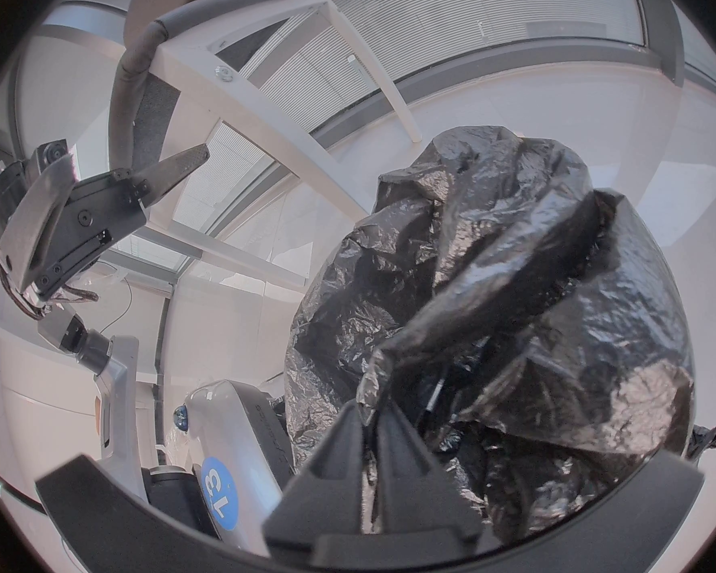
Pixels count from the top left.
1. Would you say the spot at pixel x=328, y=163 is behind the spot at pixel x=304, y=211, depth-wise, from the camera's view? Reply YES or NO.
NO.
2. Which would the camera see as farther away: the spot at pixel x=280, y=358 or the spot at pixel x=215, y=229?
The spot at pixel x=215, y=229.
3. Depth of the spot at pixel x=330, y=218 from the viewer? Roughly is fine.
23 inches.
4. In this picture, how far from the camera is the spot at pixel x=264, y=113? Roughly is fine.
5 inches.
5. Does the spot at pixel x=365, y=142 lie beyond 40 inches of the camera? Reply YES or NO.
NO.
